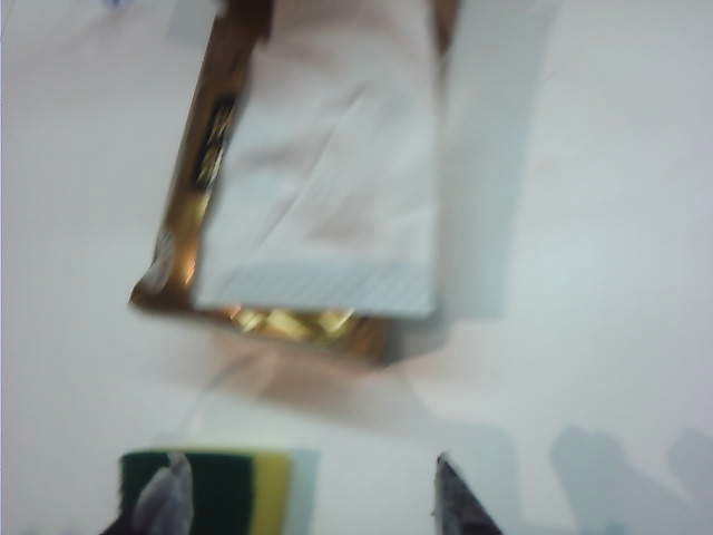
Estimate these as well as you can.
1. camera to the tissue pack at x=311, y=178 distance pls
177mm
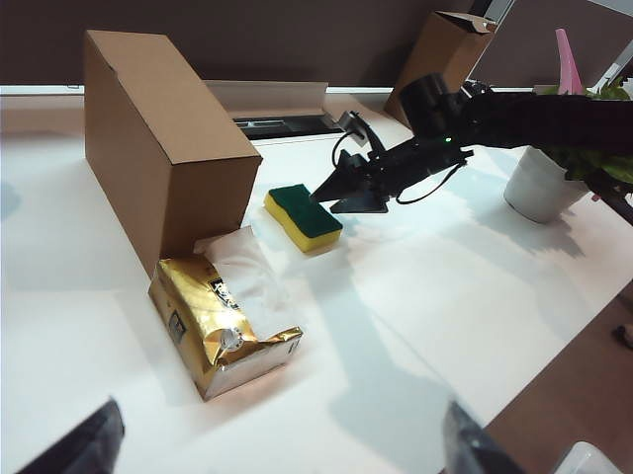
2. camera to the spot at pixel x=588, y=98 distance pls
448mm
